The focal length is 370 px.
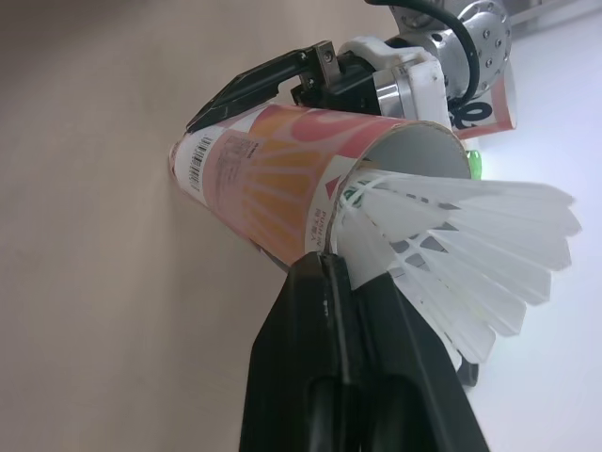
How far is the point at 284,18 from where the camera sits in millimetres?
306

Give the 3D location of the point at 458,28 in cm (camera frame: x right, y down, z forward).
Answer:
(8.6, -10.9, 19.9)

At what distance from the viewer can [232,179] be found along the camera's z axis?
0.469 feet

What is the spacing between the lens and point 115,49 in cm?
18.7

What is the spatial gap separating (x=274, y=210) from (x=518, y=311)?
0.080m

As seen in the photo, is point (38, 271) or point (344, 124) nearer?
point (344, 124)

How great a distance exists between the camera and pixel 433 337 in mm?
64

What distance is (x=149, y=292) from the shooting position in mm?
202

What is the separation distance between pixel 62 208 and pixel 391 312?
0.533ft

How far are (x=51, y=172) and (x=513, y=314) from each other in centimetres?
18.9

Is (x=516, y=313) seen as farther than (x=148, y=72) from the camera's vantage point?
No

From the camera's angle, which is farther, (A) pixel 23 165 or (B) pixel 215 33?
(B) pixel 215 33

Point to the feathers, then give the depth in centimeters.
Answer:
(451, 236), 10.8 centimeters

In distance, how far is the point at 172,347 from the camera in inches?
8.49

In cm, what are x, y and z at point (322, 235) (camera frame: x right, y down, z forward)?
(0.5, 0.2, 9.8)

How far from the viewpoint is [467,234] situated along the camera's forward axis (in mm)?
105

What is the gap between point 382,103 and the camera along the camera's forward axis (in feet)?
0.544

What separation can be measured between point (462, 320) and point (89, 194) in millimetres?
172
